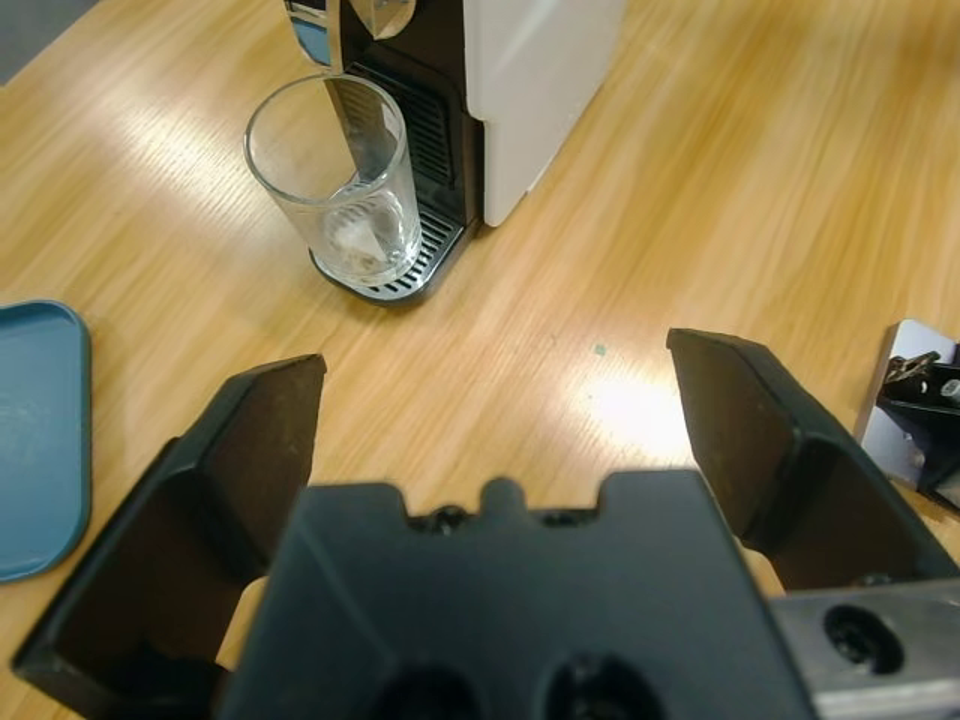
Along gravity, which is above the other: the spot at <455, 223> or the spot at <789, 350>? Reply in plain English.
It's the spot at <455, 223>.
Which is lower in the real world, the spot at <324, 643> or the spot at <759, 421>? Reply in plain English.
The spot at <759, 421> is lower.
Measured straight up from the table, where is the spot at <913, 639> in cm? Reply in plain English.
It's 22.6 cm up.
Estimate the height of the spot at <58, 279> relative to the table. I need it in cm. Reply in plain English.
Its height is 0.0 cm.
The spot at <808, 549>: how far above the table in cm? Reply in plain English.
It's 19.4 cm up.
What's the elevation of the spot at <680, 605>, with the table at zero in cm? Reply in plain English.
Its height is 22.7 cm.
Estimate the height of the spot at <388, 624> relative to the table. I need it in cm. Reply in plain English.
Its height is 22.5 cm.
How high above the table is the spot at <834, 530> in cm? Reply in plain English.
Its height is 20.1 cm.
